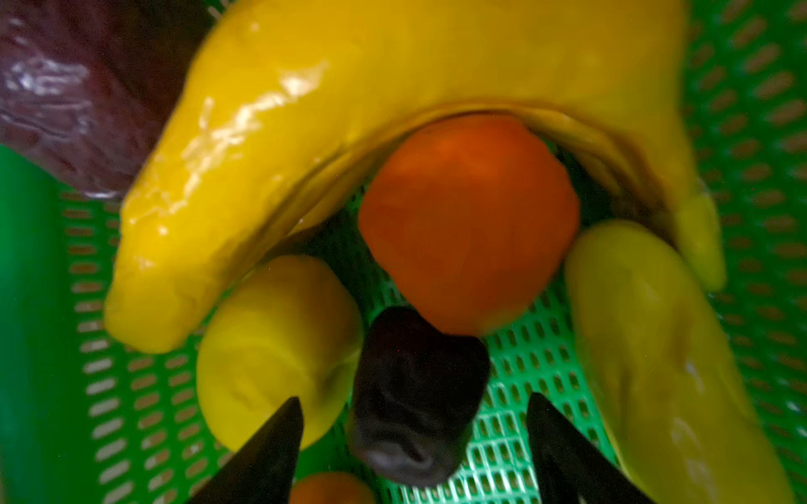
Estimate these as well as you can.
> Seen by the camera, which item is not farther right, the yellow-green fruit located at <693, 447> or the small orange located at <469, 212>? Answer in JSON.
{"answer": "the small orange"}
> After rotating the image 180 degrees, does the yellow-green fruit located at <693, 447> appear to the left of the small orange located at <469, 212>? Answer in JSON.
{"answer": "yes"}
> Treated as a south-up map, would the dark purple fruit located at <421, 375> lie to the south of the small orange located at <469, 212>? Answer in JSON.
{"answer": "no"}
